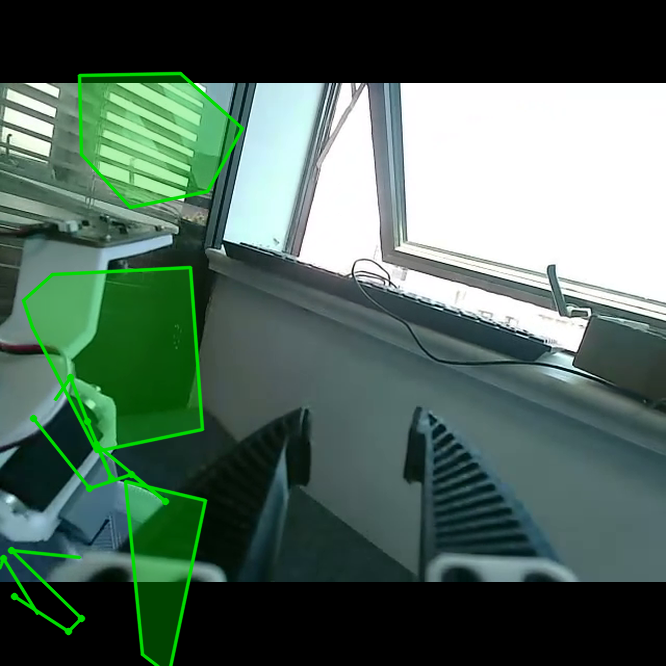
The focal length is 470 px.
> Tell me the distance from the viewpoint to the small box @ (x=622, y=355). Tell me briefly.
Depth: 38.0 cm.
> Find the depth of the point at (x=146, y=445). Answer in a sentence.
The point at (x=146, y=445) sits about 64.1 cm away.
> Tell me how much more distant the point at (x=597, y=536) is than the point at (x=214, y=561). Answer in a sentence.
The point at (x=597, y=536) sits 34.1 cm further back.
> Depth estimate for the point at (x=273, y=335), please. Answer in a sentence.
Its depth is about 67.6 cm.
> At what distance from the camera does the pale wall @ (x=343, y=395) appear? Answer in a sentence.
The camera is 59.3 cm from the pale wall @ (x=343, y=395).
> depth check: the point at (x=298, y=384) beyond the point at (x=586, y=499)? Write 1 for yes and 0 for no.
1
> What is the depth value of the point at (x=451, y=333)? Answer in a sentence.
The point at (x=451, y=333) sits about 45.9 cm away.
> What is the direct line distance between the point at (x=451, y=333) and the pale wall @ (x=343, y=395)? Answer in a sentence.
It's about 18.8 cm.
